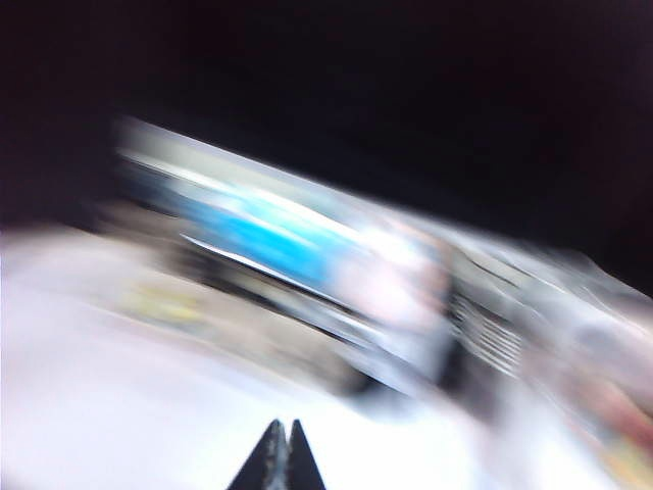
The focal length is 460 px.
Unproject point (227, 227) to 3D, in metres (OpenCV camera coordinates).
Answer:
(-0.172, -0.027, 0.757)

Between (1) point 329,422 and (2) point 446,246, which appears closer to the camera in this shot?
(1) point 329,422

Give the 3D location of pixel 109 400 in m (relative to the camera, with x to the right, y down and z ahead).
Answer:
(-0.291, 0.205, 0.609)

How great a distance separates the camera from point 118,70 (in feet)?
2.28

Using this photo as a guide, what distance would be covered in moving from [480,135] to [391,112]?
131 mm

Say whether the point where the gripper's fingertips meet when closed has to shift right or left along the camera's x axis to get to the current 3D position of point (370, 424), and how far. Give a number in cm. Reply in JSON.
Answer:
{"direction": "right", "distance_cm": 6.4}

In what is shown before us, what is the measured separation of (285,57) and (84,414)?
1.798ft

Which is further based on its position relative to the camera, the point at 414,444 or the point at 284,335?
the point at 284,335

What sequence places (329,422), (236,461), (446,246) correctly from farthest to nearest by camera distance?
(446,246) > (329,422) > (236,461)

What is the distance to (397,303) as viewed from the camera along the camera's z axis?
0.67m

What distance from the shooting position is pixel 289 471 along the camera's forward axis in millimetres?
81

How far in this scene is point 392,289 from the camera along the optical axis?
0.67 metres

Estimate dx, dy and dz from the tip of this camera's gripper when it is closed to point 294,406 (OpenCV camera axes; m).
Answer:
(-0.045, 0.194, 0.563)

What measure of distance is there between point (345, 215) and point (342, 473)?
1.263 feet

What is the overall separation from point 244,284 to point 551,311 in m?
0.49

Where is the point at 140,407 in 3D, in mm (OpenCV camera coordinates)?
(-251, 215, 609)

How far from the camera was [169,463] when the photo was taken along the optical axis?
0.56 metres

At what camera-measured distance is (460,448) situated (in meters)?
0.66

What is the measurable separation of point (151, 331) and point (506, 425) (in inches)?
21.93

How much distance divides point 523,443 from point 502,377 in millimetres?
124

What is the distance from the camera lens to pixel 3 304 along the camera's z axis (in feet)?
2.32

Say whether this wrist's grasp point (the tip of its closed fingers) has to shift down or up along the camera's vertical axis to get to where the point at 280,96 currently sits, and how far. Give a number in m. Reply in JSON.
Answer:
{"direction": "up", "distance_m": 0.251}

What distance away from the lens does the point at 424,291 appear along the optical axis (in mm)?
730

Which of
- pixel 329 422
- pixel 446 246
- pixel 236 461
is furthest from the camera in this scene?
pixel 446 246

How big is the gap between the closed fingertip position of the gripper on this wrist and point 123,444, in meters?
0.57

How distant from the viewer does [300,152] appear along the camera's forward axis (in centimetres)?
70.2
